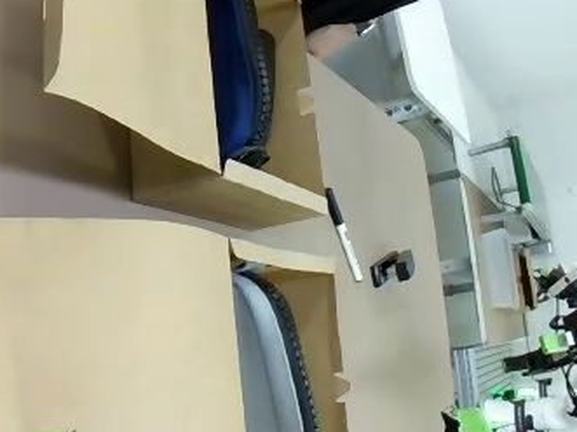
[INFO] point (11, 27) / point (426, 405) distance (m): 0.877
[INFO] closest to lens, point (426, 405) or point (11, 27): point (11, 27)
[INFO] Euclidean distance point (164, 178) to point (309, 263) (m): 0.151
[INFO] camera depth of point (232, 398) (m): 0.411
